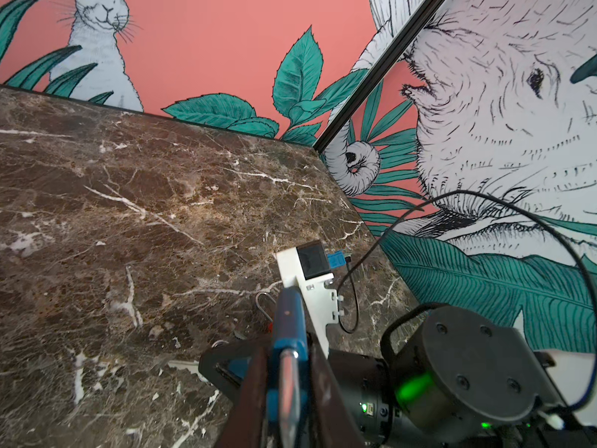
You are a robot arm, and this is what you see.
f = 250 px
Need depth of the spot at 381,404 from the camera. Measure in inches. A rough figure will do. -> 8
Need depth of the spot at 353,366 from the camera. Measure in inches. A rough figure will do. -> 8
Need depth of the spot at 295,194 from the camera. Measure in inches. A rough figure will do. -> 25
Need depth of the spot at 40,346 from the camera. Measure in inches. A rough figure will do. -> 9
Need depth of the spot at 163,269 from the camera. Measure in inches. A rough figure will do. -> 13
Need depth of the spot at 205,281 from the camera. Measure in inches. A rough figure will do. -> 14
